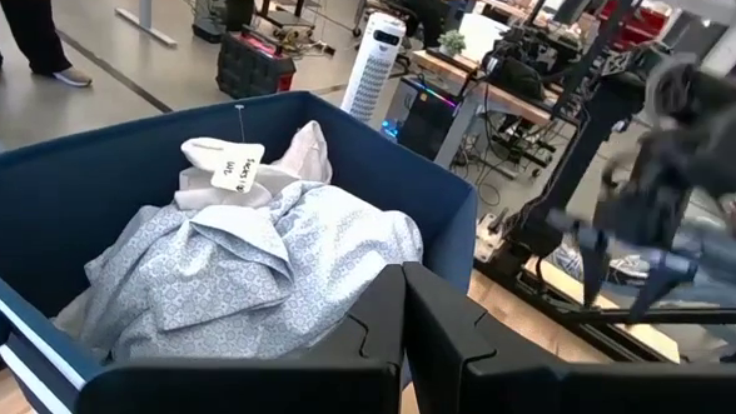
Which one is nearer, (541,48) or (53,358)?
(53,358)

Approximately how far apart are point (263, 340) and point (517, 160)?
340.1 cm

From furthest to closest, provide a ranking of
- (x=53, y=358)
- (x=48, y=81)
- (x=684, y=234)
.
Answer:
(x=48, y=81) → (x=684, y=234) → (x=53, y=358)

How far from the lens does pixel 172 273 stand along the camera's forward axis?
0.287 m

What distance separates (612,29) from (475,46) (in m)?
0.709

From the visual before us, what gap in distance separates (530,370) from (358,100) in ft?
6.121

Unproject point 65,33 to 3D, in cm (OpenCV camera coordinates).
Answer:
(-201.9, -116.2, 265.7)

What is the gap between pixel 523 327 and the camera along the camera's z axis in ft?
2.326

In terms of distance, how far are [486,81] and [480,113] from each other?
0.208m

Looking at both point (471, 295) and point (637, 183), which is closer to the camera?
point (637, 183)

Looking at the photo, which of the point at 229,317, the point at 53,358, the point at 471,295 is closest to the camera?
the point at 53,358

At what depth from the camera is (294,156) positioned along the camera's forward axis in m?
0.473

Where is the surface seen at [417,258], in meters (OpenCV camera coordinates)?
(0.051, 0.053, 0.419)

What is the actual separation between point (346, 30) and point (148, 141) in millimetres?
4870

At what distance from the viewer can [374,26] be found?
167.4cm

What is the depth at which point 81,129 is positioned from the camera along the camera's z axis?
6.281ft

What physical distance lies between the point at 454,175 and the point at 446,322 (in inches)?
16.69

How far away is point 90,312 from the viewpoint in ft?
1.044

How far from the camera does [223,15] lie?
334.2 cm

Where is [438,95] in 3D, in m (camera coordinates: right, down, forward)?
(0.415, -0.655, 2.396)

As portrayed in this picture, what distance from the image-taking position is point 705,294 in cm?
40.0

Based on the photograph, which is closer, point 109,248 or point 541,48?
point 109,248

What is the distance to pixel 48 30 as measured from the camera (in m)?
2.016
